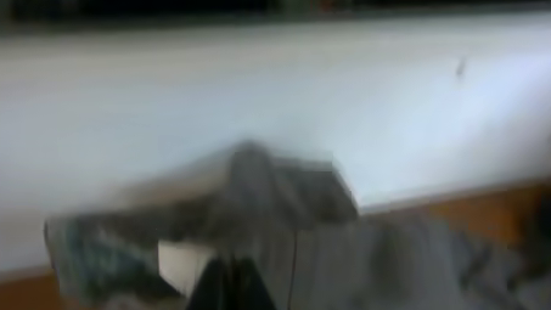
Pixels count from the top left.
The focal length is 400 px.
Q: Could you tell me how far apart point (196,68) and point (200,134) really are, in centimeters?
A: Looks like 11.2 centimeters.
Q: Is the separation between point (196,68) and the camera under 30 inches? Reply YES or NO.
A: YES.
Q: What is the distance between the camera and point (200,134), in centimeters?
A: 55.0 centimeters, roughly.
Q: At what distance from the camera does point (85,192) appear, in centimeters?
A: Approximately 55.4 centimeters.
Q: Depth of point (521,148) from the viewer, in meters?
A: Around 0.885 meters.
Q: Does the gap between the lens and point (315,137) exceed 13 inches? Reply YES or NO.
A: YES.
